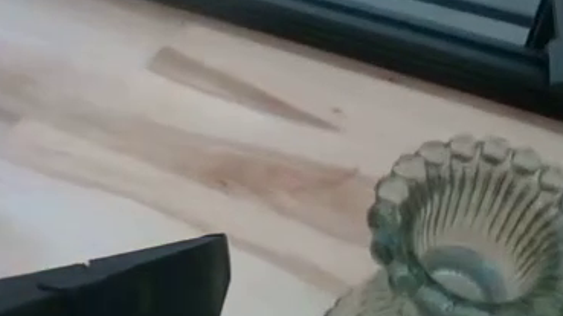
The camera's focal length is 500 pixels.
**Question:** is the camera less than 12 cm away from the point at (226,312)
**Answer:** No

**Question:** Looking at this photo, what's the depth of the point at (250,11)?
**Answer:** 26.2 cm from the camera.

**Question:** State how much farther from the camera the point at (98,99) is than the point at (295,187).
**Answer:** My estimate is 4.3 cm.

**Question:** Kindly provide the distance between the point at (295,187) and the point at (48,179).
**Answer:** About 9.9 cm apart.

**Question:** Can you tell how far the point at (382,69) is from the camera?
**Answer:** Maybe 23.7 cm.

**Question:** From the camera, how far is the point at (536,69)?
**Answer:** The camera is 20.7 cm from the point at (536,69).

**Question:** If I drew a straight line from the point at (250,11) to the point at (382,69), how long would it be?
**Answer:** I'd say 7.6 cm.

